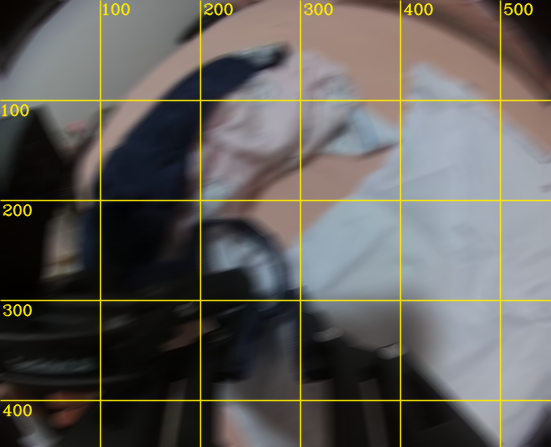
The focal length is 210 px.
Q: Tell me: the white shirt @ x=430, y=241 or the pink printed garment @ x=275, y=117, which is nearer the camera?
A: white shirt
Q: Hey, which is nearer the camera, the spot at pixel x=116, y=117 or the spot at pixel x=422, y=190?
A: spot at pixel x=422, y=190
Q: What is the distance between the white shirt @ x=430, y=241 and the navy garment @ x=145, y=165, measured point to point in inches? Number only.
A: 9.2
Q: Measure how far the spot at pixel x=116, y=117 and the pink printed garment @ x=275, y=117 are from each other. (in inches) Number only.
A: 25.3
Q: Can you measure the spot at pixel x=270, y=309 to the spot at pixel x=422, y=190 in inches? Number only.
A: 5.7
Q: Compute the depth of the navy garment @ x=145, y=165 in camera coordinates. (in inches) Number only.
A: 5.8
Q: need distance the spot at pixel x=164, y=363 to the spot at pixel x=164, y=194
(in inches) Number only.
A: 5.3
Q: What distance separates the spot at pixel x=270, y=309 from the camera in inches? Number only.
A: 5.1
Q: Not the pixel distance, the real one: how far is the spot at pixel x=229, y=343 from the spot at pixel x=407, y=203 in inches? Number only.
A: 5.7
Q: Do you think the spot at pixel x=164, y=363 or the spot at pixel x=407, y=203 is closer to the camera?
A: spot at pixel x=164, y=363
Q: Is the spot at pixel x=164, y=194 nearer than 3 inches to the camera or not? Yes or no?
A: No.
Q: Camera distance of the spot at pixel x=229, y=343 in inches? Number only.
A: 3.0
